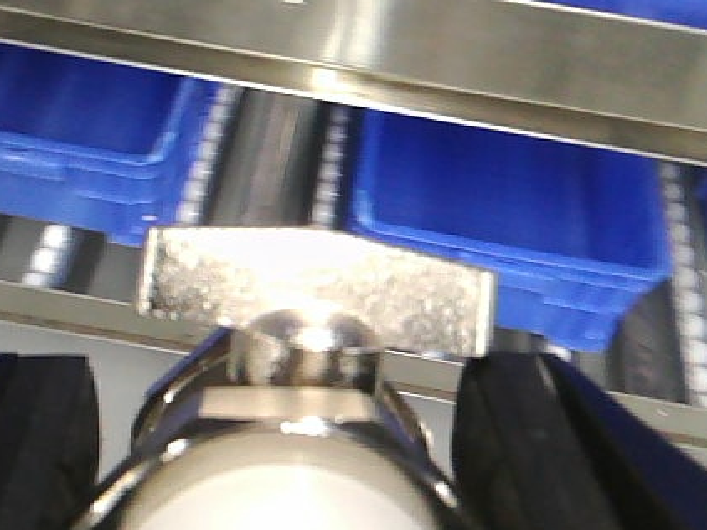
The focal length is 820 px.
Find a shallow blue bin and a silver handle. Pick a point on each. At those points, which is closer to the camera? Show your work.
Shallow blue bin: pixel (511, 207), depth ≈ 101.0 cm
Silver handle: pixel (314, 290), depth ≈ 9.9 cm
Compare the depths: 9.9 < 101.0
Answer: silver handle
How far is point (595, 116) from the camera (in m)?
0.51
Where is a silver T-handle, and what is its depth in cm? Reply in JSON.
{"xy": [297, 500], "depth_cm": 8.9}
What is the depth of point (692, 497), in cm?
8.1
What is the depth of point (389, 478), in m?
0.09
